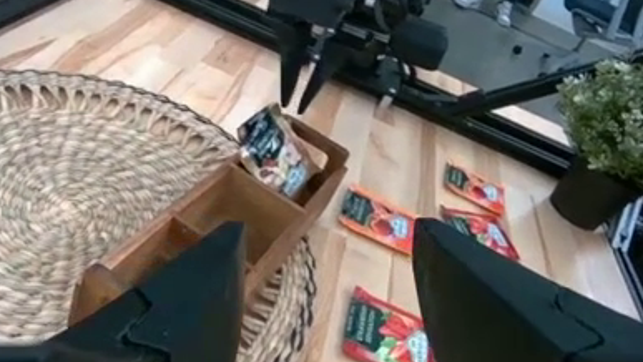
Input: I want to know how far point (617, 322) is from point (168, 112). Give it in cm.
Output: 50 centimetres
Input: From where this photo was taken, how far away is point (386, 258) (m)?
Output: 0.49 metres
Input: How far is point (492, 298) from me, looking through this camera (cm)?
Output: 8 centimetres
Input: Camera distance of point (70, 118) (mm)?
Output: 455 millimetres
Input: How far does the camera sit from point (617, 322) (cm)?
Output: 7 centimetres
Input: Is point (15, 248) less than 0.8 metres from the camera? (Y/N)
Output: Y
